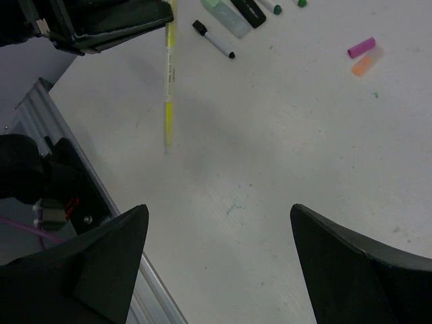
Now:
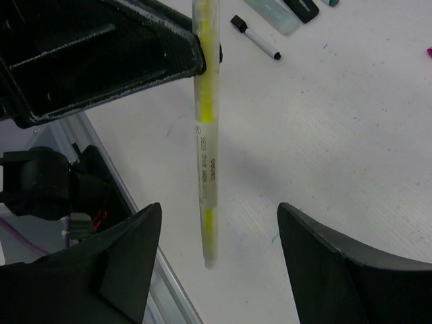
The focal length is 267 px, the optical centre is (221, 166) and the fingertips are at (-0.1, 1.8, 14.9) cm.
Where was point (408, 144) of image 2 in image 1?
[334, 127]
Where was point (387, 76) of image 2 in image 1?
[319, 72]
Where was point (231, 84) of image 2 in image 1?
[193, 79]
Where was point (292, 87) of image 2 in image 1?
[244, 81]
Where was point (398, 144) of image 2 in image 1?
[327, 127]
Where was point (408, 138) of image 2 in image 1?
[335, 121]
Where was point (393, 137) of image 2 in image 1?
[323, 121]
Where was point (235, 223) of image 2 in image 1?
[197, 200]
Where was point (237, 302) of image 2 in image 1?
[196, 267]
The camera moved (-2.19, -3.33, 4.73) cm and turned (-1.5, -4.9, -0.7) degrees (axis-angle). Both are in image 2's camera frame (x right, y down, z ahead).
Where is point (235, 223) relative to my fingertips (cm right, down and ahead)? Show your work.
Same point in image 1: (197, 200)
Lens distortion: small
With the camera's turn undone = (197, 200) rotated by (1.5, 4.9, 0.7) degrees = (220, 193)
Disparity in y = 193 - 223 = -30 px
Pixels from centre = 193 - 166 = 27 px
Depth = (focal length * move down - pixels from centre * move ahead) / disparity = (267 * (-3.33) - 27 * 4.73) / (-30) = (-889.11 - 127.71) / (-30) = -1016.82 / (-30) = 33.9 cm
Right of the camera = (x - centre x) * depth / focal length = (235 - 221) * 33.9 / 267 = 1.8 cm
Down from the camera = (y - centre y) * depth / focal length = (223 - 166) * 33.9 / 267 = 7.2 cm
Offset = (right, down, depth) - fingertips = (1.8, 7.2, 33.9) - (-0.1, 1.8, 14.9) = (1.9, 5.4, 19.0) cm
Between the fingers? no
